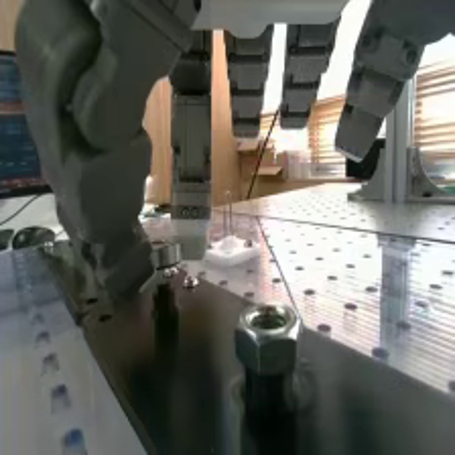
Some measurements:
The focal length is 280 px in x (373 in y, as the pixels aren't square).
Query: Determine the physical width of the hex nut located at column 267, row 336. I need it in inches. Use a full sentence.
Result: The hex nut located at column 267, row 336 has a width of 0.7in.
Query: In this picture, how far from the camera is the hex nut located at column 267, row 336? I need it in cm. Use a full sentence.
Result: Relative to the camera, the hex nut located at column 267, row 336 sits at a depth of 7.6cm.
